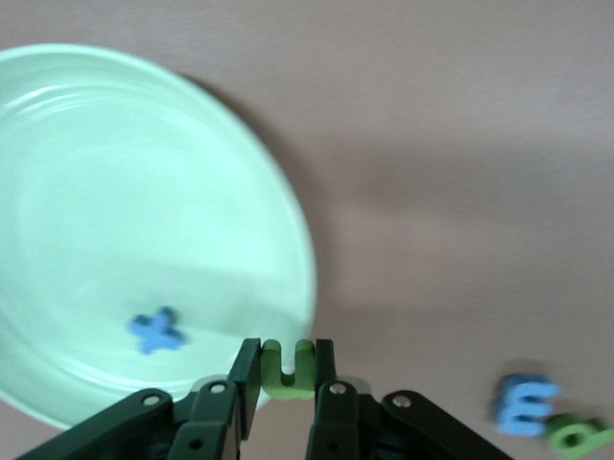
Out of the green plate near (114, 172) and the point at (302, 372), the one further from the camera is the green plate near (114, 172).
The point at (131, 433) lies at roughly 9.8 cm from the camera.
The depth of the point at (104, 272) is 19.8 cm.
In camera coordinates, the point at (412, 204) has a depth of 18.1 cm.
